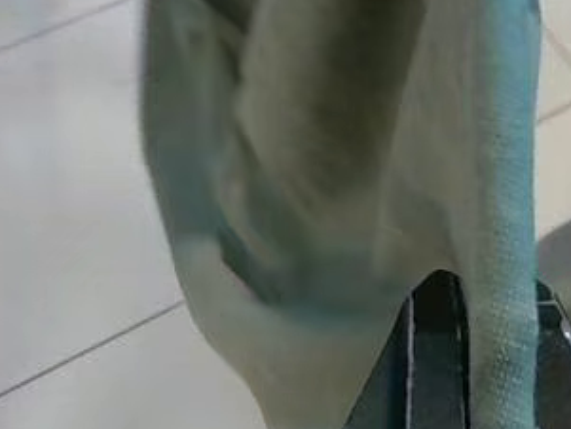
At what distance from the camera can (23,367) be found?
1064mm

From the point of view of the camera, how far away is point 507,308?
0.072m

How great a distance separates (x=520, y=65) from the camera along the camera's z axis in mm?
78

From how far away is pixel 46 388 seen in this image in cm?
105.0

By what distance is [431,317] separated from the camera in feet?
0.267

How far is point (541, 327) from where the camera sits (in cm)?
7.7
